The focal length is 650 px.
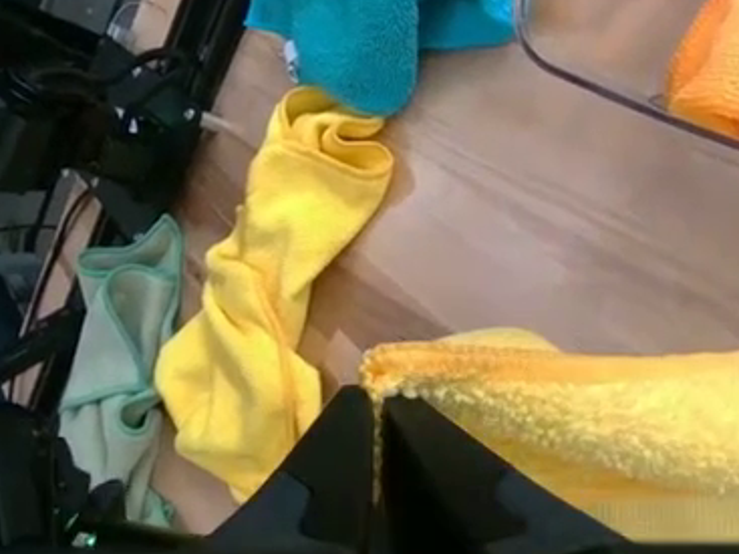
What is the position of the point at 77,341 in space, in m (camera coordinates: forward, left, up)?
(0.551, 0.257, -0.057)

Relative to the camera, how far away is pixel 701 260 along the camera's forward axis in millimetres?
267

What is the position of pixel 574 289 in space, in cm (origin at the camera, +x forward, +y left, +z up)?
(29.9, -9.1, -0.6)

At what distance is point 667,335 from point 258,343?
0.221 metres

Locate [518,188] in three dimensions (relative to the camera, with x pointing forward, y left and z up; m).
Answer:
(0.324, -0.071, 0.043)

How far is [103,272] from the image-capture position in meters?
0.500

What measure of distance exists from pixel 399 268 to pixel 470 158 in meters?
0.070

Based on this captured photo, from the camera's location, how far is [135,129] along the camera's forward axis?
49.3 cm

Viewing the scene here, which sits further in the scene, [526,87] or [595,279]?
[526,87]

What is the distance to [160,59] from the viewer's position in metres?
0.523

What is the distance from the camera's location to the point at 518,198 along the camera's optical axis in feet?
1.062

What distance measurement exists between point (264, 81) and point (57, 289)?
1.109 feet

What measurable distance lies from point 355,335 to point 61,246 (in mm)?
422

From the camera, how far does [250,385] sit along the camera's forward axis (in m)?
0.384

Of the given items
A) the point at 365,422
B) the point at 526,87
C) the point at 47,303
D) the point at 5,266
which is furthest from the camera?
the point at 5,266

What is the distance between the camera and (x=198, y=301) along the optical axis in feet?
1.593

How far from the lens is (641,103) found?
0.957ft

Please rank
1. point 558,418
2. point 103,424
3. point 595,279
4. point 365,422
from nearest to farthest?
point 365,422 < point 558,418 < point 595,279 < point 103,424

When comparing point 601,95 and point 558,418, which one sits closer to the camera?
point 558,418

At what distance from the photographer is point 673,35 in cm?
28.8

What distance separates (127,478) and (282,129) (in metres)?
0.290

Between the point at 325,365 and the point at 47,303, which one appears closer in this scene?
the point at 325,365

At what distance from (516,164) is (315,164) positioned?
4.53 inches
